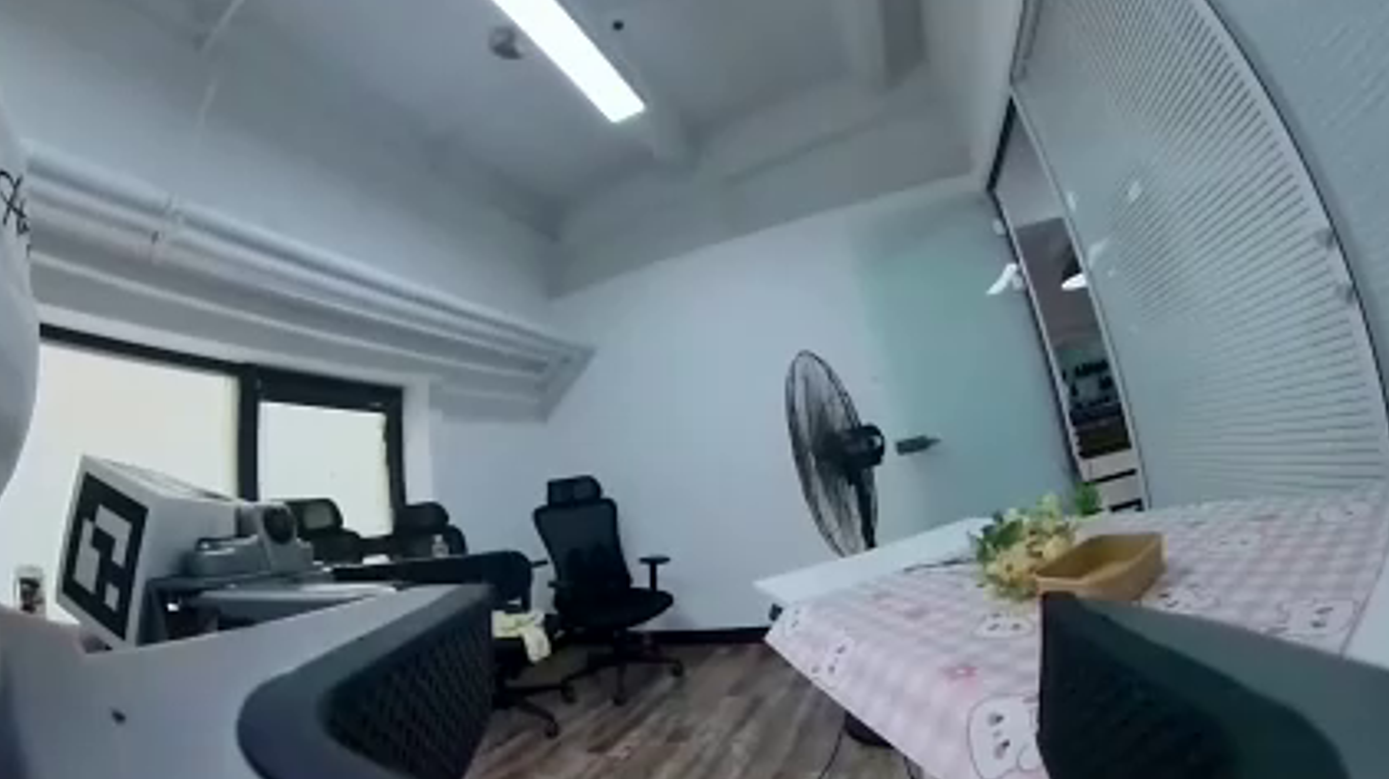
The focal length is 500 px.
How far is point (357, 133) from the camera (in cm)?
225.0
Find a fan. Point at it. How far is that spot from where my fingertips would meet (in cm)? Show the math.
Where the fingertips would meet: at (719, 583), depth ≈ 10.7 cm
Fan: at (836, 453), depth ≈ 181.4 cm
Ahead = object depth − fingertip depth = 181.4 − 10.7 = 170.7 cm
Right of the fingertips ≈ 32.8 cm
Down from the fingertips ≈ 33.7 cm
Straight-line distance = √(ahead² + right² + down²) = √(170.7² + 32.8² + 33.7²) = 177.1 cm
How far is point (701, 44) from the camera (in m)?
2.715
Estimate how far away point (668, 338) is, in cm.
321.7
